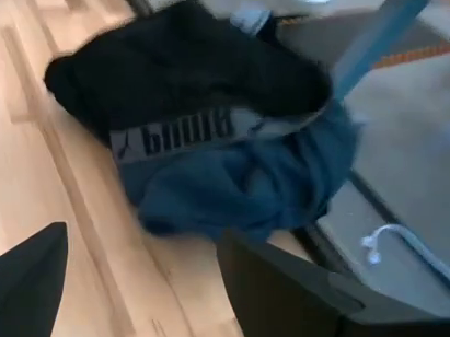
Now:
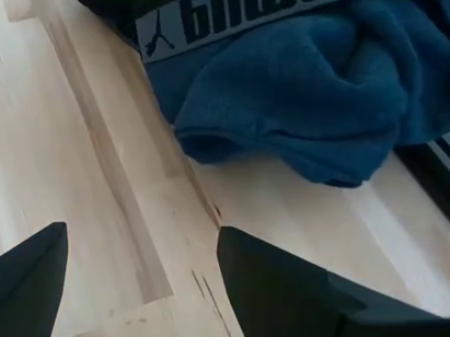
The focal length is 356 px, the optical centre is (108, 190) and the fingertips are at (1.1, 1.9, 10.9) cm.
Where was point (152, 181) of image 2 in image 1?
[121, 250]
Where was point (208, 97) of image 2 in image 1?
[160, 194]
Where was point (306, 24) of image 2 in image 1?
[219, 154]
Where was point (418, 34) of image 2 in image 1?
[285, 165]
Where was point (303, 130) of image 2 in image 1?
[219, 221]
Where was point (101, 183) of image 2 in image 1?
[83, 250]
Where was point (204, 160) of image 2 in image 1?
[158, 234]
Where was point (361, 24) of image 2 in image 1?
[251, 158]
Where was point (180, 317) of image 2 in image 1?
out of view
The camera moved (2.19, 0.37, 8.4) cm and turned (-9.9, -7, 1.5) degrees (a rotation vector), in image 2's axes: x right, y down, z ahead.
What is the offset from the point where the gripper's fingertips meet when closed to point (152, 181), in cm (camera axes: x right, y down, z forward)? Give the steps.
In image 1: (121, 250)
Lens distortion: small
With the camera's turn undone = (121, 250) rotated by (9.9, 7, -1.5) degrees = (165, 187)
Disparity in x = 165 - 152 = 13 px
Pixels from centre = 165 - 108 = 57 px
Depth = (focal length × move right - pixels from centre × move ahead) / disparity = (356 × 2.19 - 57 × 8.4) / 13 = (779.64 - 478.8) / 13 = 300.84 / 13 = 23.1 cm
Right of the camera = (x - centre x) × depth / focal length = (152 - 108) × 23.1 / 356 = 2.9 cm
Down from the camera = (y - centre y) × depth / focal length = (181 - 190) × 23.1 / 356 = -0.6 cm
Offset = (right, down, depth) - fingertips = (2.9, -0.6, 23.1) - (1.1, 1.9, 10.9) = (1.8, -2.5, 12.2) cm
Would the fingertips close on that exact spot? no
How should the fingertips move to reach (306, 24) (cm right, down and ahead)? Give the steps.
In image 1: (219, 154)
Lens distortion: small
With the camera's turn undone = (219, 154) rotated by (9.9, 7, -1.5) degrees = (272, 83)
Disparity in y = 83 - 24 = 59 px
Pixels from centre = 83 - 190 = -107 px
Depth = (focal length × move down - pixels from centre × move ahead) / disparity = (356 × 0.37 - (-107) × 8.4) / 59 = (131.72 - (-898.8)) / 59 = 1030.52 / 59 = 17.5 cm
Right of the camera ≈ 9.9 cm
Down from the camera ≈ -8.3 cm
Offset = (right, down, depth) - fingertips = (9.9, -8.3, 17.5) - (1.1, 1.9, 10.9) = (8.8, -10.2, 6.6) cm
Would the fingertips close on that exact spot? no
